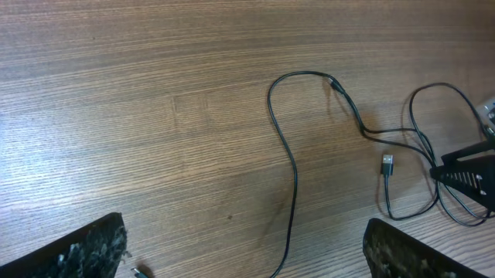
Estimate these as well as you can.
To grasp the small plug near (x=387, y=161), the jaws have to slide right.
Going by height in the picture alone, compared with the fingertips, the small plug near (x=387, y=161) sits higher.
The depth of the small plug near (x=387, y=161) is 14.1 inches.
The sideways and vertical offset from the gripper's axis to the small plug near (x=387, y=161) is 7.9 inches to the right and 4.5 inches down.
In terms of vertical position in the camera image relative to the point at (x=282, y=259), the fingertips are further up.
